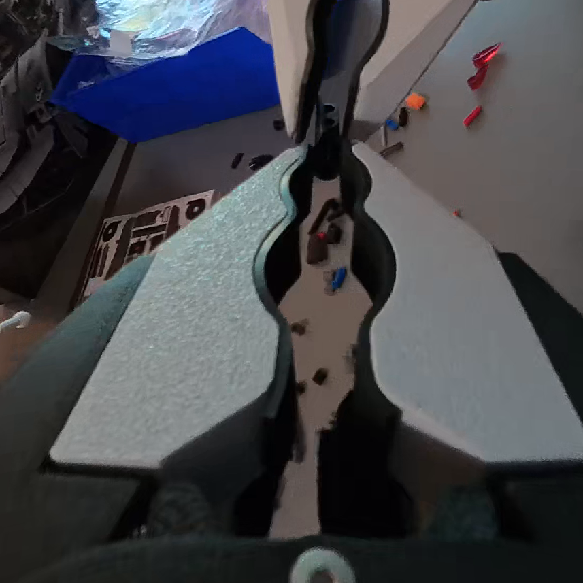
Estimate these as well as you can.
### Estimate how far point (250, 349) lies from point (427, 56) in the physical scene. Answer in a sentence.
Point (427, 56) and point (250, 349) sit about 10.4 centimeters from each other.

### So how far away from us is point (250, 349) in this picture? Answer in a sentence.
The camera is separated from point (250, 349) by 8.0 centimeters.

### Does point (193, 184) appear closer to the camera than point (58, 186) in this picture?
Yes

